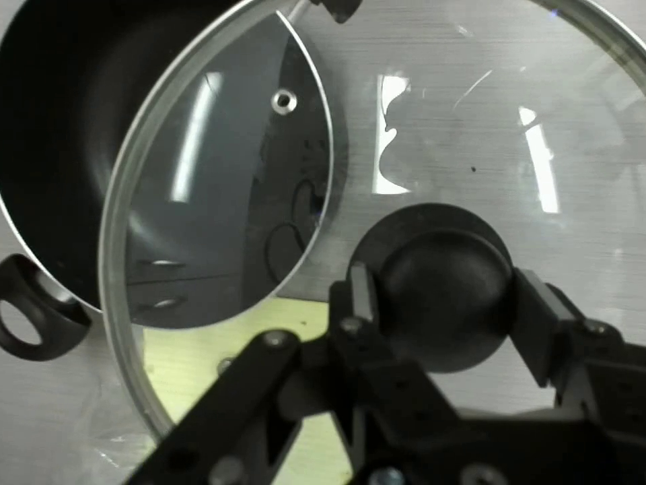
(1) Report the depth value at the pot @ (x=71, y=121). Report lengths in centimeters. Reply in plain English.
Solution: Roughly 40.9cm from the viewpoint.
(2) Please report the distance between the lens and the point at (x=22, y=187). Report lengths in centimeters. Reply in plain English.
Solution: Around 37.1cm.
(3) Out of the point at (x=175, y=175) and the point at (x=504, y=425), which is closer in? Reply in plain English.
Solution: The point at (x=504, y=425), it seems.
